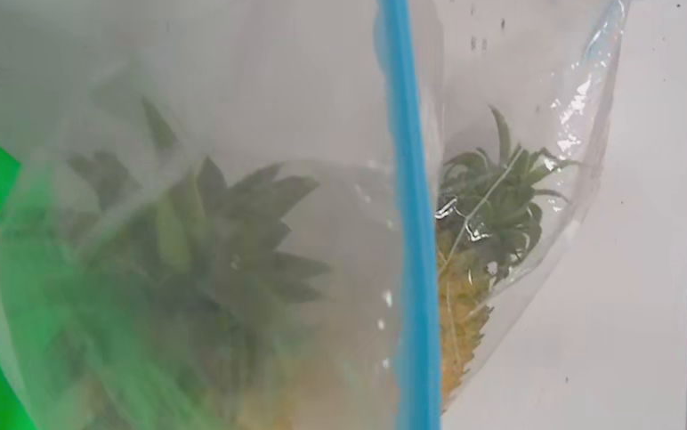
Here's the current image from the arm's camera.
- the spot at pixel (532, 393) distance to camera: 19.5 in.
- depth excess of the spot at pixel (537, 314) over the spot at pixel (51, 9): 5.9 in.
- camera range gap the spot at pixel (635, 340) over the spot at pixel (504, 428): 2.9 in.
